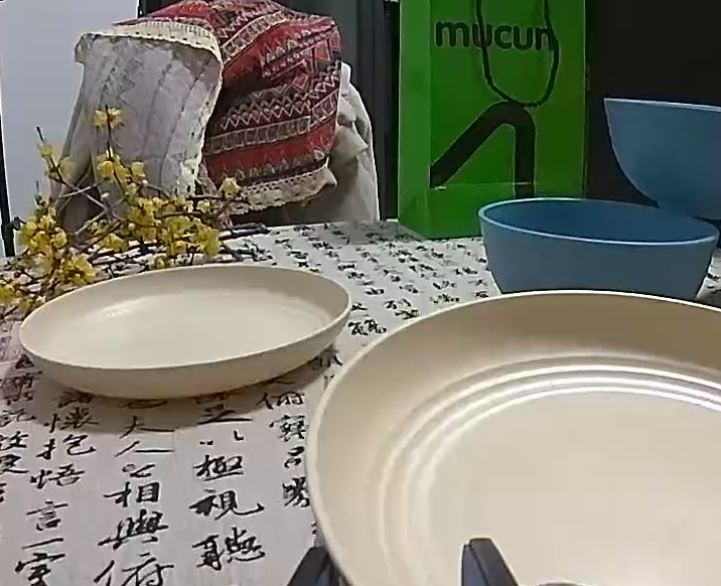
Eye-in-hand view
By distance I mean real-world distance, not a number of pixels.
**Question:** what is distance between pixel column 661, row 75 and pixel column 178, row 460
**Answer:** 0.623 meters

**Question:** How far is pixel column 661, row 75 from me, looking through this camera?
**Answer:** 0.708 meters

**Question:** Need the closer of pixel column 655, row 511 and pixel column 498, row 394 to the camera.
**Answer:** Pixel column 655, row 511

**Question:** How far into the scene is pixel column 643, row 175, counting from the camera?
**Answer:** 0.480 meters

